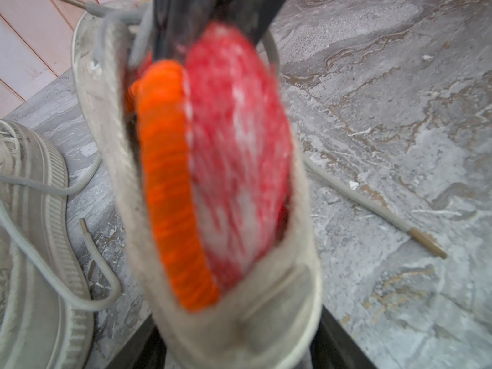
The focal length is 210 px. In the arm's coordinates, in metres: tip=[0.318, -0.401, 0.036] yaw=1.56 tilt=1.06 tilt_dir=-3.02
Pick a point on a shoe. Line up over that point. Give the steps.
Shoe: pixel (18, 328)
Going straight down, the gripper lands at: (247, 316)
Gap right in the picture ≈ -0.101 m
Gap up in the picture ≈ -0.006 m
Picture right, in the arm's axes = (cos(yaw), sin(yaw)) = (cos(1.56), sin(1.56)) = (0.011, 1.000)
Picture up, in the arm's axes = (-sin(yaw), cos(yaw)) = (-1.000, 0.011)
Move = gap right · picture right + gap up · picture up = -0.101 · (0.011, 1.000) + (-0.006) · (-1.000, 0.011) = (0.005, -0.101) m
Goal = tip + move = (0.318, -0.401) + (0.005, -0.101) = (0.323, -0.502) m
Distance to move = √(0.005² + (-0.101)²) = 0.101 m
Lined up before the move (within 0.02 m)? 0.101 ≥ 0.02, so no
